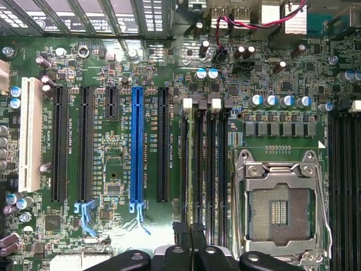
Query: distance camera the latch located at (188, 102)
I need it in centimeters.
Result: 19 centimeters.
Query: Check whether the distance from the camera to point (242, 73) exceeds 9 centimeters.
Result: Yes.
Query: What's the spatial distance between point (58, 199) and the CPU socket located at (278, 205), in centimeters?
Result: 18 centimeters.
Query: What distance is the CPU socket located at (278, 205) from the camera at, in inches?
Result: 8 inches.
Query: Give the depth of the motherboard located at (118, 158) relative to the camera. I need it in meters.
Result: 0.20 meters.
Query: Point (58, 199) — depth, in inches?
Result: 7 inches.
